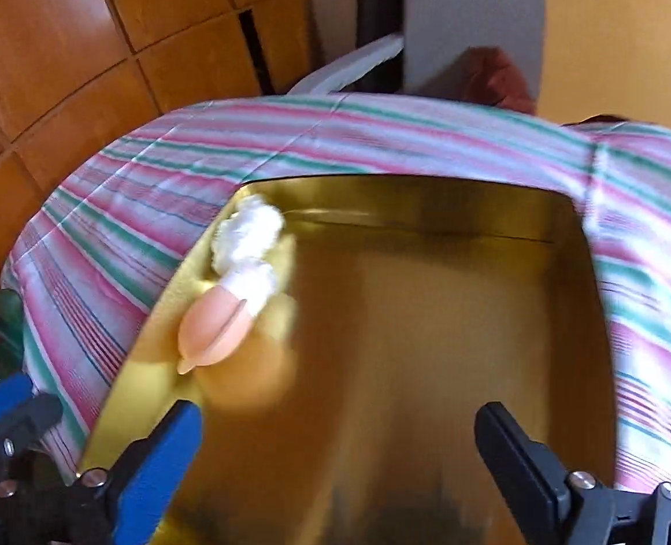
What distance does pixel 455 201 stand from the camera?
10.10 inches

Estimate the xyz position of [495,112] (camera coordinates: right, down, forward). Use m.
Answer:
(0.200, -0.206, 0.386)

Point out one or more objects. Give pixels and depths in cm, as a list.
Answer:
- fluffy ball (248,232): 27.1 cm
- round toy (216,328): 21.4 cm
- tray (588,302): 17.4 cm

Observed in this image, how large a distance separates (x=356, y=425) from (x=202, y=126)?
569 millimetres

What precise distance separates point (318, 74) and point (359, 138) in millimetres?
372

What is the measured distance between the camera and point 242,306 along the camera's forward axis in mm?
222

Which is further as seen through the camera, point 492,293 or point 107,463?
point 492,293

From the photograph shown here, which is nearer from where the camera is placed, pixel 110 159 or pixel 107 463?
pixel 107 463

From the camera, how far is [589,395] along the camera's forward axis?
15.1cm

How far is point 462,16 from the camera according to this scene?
0.682 metres

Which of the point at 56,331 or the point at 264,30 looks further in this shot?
the point at 264,30

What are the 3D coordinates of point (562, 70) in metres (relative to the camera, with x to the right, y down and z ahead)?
(0.525, -0.490, 0.609)

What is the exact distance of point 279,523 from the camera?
0.162 meters

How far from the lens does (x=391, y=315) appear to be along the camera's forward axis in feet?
0.787

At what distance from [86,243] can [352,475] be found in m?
0.452

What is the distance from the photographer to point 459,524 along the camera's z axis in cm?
14.4

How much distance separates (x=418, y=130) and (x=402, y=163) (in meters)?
0.072

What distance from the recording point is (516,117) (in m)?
0.374
